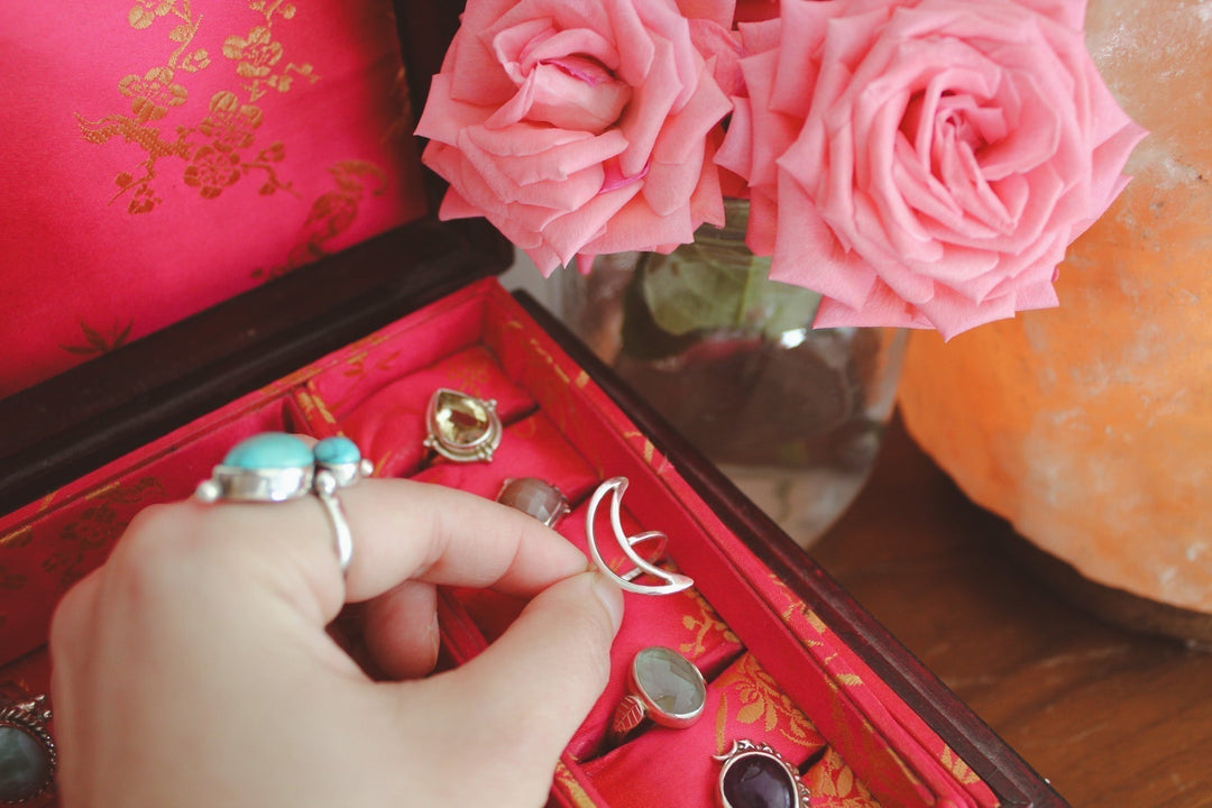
Report the longest visible dimension of the oval gemstone at [271, 452]. In mm, please. -> 14
Out of the oval gemstone at [271, 452] and the glass vase at [743, 369], which one is the farther away? -> glass vase
Between the silver ring at [291, 477] and the yellow gemstone ring at [462, 427], which is further from where the shot was taken? -> yellow gemstone ring
What's the yellow gemstone ring at [462, 427]'s width, in mm? -> 16
